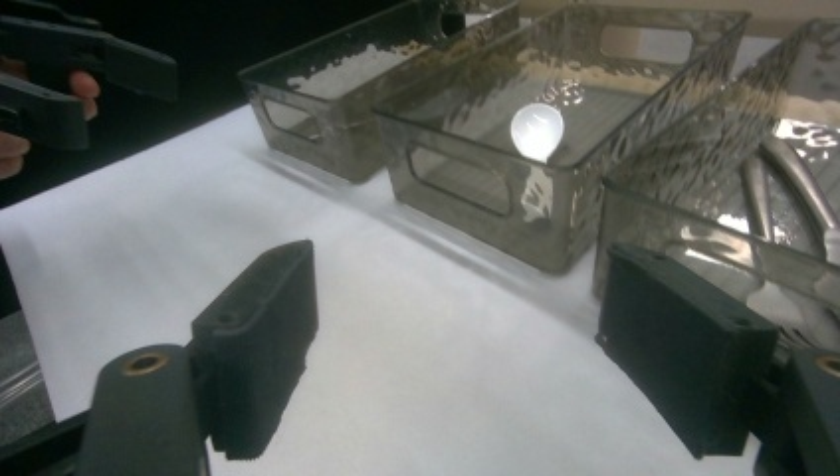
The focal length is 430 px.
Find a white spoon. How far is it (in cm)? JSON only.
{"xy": [537, 125], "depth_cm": 35.3}
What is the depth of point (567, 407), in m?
0.196
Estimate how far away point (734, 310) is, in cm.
6.6
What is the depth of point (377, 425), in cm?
20.3
